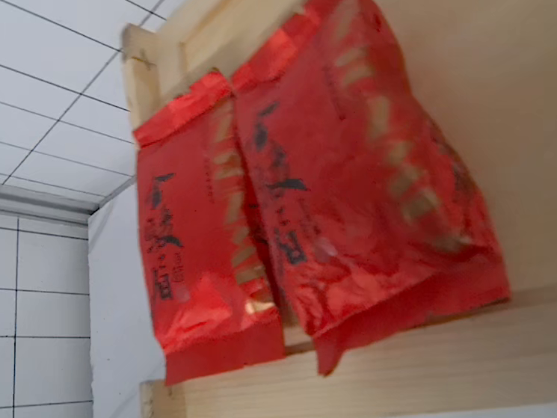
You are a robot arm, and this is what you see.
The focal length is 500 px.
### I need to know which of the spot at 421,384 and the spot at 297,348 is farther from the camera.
The spot at 297,348 lies farther out.

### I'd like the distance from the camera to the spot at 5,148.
Close to 57.3 cm.

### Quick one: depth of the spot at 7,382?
60.4 cm or so.

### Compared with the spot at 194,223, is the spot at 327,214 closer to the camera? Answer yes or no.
Yes.

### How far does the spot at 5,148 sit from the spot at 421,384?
Estimated: 58.4 cm.

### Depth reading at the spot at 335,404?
The depth is 15.6 cm.

